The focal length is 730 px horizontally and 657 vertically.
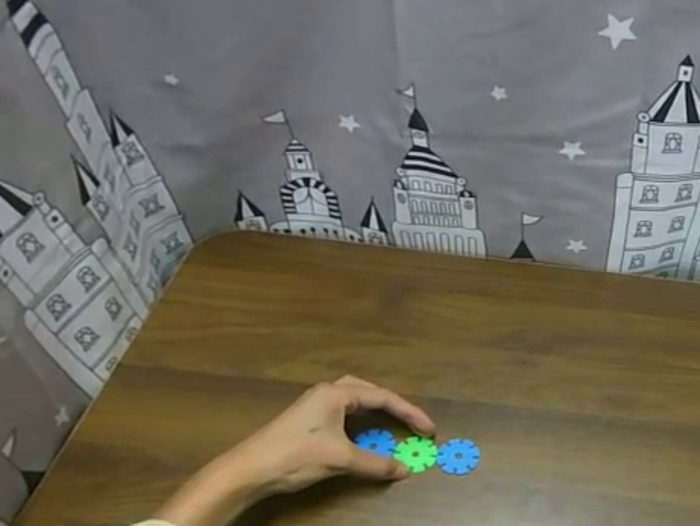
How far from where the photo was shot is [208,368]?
25.55 inches

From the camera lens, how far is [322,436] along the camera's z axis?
51.2cm

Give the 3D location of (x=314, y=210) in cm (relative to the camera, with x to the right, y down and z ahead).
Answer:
(-3.0, -5.4, 74.5)

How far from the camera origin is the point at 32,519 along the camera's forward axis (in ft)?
1.868

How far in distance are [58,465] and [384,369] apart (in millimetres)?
234

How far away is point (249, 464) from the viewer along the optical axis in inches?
19.34

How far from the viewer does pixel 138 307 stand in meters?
0.686

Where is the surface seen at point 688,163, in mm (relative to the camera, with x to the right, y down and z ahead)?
(273, -97, 572)

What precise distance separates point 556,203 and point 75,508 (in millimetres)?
438

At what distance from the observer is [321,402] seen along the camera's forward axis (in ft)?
1.733

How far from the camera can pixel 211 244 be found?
29.98 inches

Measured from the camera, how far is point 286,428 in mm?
510

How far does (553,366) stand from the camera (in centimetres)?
60.0

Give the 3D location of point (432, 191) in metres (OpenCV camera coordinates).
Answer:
(0.070, -0.071, 0.665)
